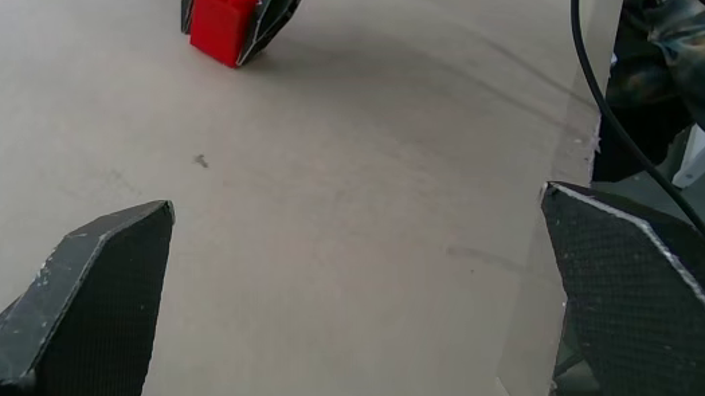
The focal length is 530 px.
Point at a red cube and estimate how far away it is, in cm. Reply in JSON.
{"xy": [226, 16], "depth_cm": 28.4}
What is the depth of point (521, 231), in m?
0.255
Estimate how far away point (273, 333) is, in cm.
19.8
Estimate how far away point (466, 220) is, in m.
0.253
